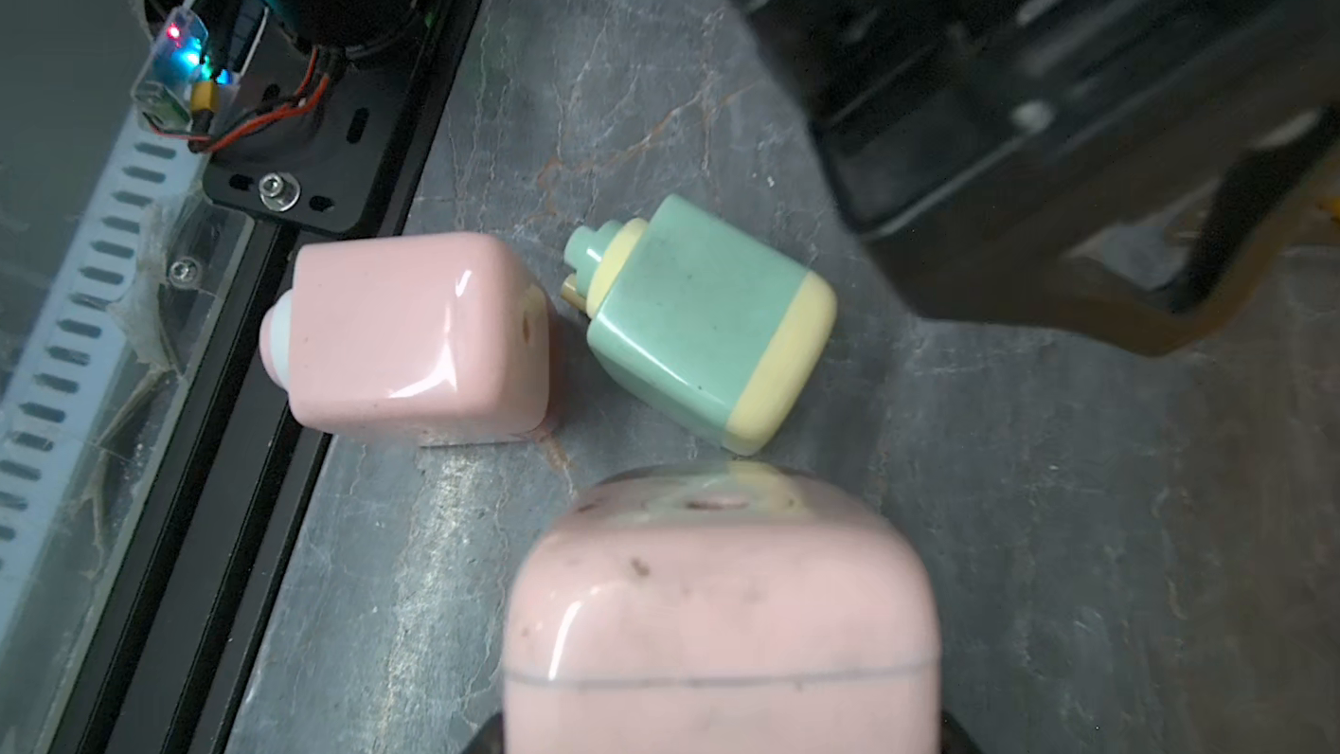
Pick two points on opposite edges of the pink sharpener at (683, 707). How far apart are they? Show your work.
True span: about 5.2 cm
Edges: (503, 707), (939, 707)
Span in pixels = 939 - 503 = 436 px
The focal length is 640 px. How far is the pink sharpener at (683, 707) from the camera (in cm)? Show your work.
Depth = focal length * true span / span in pixels = 640 * 5.2 / 436 = 7.6 cm
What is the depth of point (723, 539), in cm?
7.7
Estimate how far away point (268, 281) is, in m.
0.27
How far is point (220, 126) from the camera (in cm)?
26.2
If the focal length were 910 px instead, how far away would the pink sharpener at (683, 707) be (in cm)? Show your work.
Depth = focal length * true span / span in pixels = 910 * 5.2 / 436 = 10.9 cm
